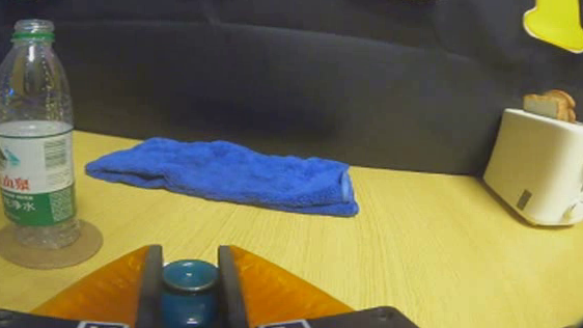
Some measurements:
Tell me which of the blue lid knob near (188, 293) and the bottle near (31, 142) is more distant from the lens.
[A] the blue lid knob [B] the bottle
B
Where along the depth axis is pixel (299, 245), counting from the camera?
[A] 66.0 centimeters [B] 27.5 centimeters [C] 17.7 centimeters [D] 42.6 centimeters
B
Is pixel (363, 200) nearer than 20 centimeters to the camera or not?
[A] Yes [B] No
B
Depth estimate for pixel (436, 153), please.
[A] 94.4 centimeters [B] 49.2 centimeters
B
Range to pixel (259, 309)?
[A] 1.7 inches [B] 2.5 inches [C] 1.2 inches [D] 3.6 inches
D
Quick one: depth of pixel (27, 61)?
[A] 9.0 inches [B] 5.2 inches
B
